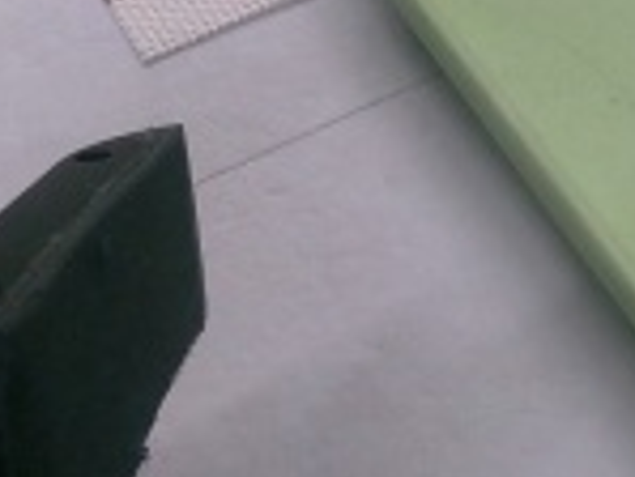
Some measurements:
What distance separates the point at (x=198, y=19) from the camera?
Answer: 15.9 cm.
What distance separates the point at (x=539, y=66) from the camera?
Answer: 14.8 cm.
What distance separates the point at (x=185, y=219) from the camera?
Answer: 10.6 cm.
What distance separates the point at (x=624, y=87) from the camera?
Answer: 14.5 cm.
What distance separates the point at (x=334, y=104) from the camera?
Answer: 15.1 cm.
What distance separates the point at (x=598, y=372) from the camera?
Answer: 12.7 cm.
